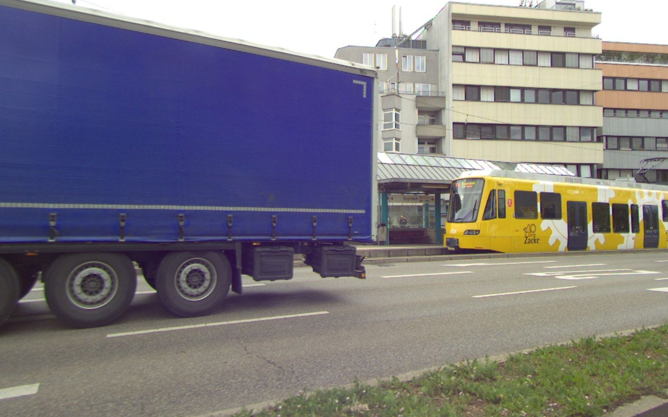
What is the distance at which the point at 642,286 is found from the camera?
9057mm

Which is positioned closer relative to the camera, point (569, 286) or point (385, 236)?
point (385, 236)

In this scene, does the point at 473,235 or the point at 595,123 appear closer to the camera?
the point at 473,235

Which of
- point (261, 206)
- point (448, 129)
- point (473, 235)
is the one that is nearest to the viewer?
point (261, 206)

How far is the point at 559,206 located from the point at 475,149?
2531 centimetres

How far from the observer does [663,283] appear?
9.44 metres

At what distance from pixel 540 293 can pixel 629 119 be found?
56.5m

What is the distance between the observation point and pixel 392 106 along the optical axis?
7888 millimetres

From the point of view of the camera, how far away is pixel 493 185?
18.4 metres

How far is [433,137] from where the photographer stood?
4656 centimetres

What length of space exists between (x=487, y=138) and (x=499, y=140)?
1321mm

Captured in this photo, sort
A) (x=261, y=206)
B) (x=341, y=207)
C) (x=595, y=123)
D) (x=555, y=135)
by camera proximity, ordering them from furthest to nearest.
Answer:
(x=555, y=135), (x=595, y=123), (x=341, y=207), (x=261, y=206)

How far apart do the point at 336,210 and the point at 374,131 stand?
1.52 meters

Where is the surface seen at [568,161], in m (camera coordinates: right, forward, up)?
(25.31, 47.27, 4.88)

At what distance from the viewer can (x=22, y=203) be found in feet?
16.9

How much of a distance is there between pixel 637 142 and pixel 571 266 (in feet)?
168

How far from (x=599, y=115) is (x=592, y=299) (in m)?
53.9

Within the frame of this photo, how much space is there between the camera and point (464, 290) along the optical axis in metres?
8.56

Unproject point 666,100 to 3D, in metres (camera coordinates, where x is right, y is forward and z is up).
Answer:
(43.07, 56.82, 13.38)

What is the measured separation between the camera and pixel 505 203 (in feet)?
61.3

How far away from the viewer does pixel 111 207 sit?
18.4ft

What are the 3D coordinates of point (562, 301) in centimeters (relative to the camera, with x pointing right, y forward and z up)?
(378, 730, -148)

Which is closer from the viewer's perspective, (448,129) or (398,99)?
(398,99)
